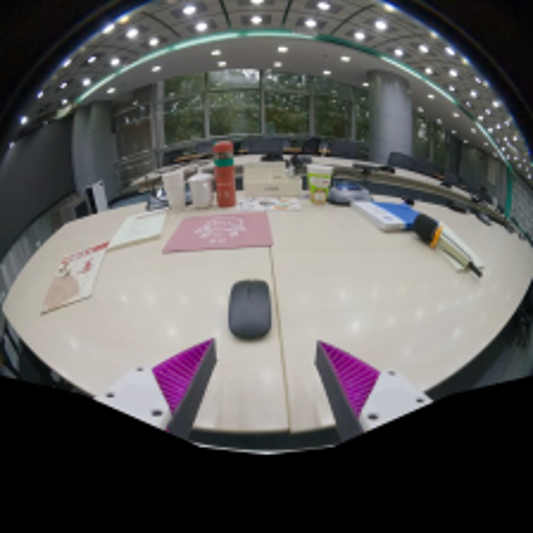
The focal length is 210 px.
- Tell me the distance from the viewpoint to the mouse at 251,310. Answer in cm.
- 26.8cm.
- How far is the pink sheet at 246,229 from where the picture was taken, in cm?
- 52.4cm.
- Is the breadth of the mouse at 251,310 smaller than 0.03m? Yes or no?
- No.
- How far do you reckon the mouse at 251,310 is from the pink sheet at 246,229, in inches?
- 11.8in.
